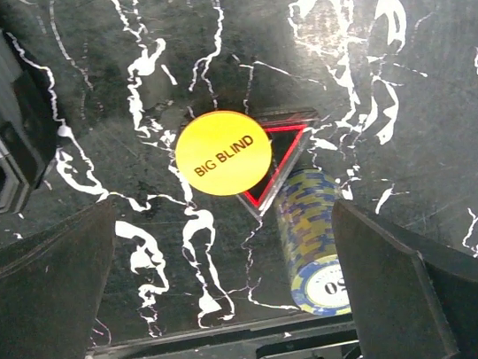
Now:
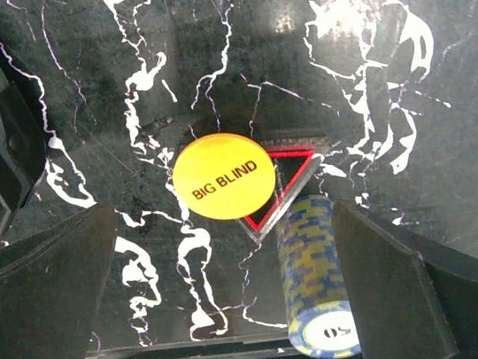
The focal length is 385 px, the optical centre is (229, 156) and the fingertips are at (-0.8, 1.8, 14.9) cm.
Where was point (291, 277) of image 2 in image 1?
[291, 240]
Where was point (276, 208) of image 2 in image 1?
[274, 183]
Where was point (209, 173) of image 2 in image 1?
[209, 150]
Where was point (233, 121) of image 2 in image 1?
[229, 101]
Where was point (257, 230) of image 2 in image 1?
[257, 207]
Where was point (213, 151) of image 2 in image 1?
[212, 127]
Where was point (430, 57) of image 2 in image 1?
[404, 30]
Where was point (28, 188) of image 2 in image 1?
[42, 169]
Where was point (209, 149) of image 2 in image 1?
[208, 125]
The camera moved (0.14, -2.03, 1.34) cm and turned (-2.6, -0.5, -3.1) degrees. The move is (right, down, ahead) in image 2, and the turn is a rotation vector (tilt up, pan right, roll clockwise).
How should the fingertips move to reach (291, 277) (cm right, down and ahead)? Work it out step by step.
In image 1: (291, 240)
Lens distortion: small
Corrected for the turn = (291, 240) rotated by (2.6, 0.5, 3.1) degrees = (290, 225)
Disparity in y = 225 − 277 = -52 px
Pixels from centre = 225 − 156 = 69 px
Depth = (focal length × move down − pixels from centre × move ahead) ÷ disparity = (385 × (-2.03) − 69 × 1.34) ÷ (-52) = (-781.55 − 92.46) ÷ (-52) = -874.01 ÷ (-52) = 16.8 cm
Right of the camera = (x − centre x) × depth ÷ focal length = (291 − 229) × 16.8 ÷ 385 = 2.7 cm
Down from the camera = (y − centre y) × depth ÷ focal length = (277 − 156) × 16.8 ÷ 385 = 5.3 cm
Offset = (right, down, depth) − fingertips = (2.7, 5.3, 16.8) − (-0.8, 1.8, 14.9) = (3.5, 3.5, 1.9) cm
Between the fingers? no
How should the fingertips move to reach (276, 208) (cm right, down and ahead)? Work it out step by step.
In image 1: (274, 183)
Lens distortion: small
Corrected for the turn = (274, 183) rotated by (2.6, 0.5, 3.1) degrees = (276, 168)
Disparity in y = 168 − 208 = -40 px
Pixels from centre = 168 − 156 = 12 px
Depth = (focal length × move down − pixels from centre × move ahead) ÷ disparity = (385 × (-2.03) − 12 × 1.34) ÷ (-40) = (-781.55 − 16.08) ÷ (-40) = -797.63 ÷ (-40) = 19.9 cm
Right of the camera = (x − centre x) × depth ÷ focal length = (276 − 229) × 19.9 ÷ 385 = 2.4 cm
Down from the camera = (y − centre y) × depth ÷ focal length = (208 − 156) × 19.9 ÷ 385 = 2.7 cm
Offset = (right, down, depth) − fingertips = (2.4, 2.7, 19.9) − (-0.8, 1.8, 14.9) = (3.2, 0.9, 5.0) cm
Between the fingers? no
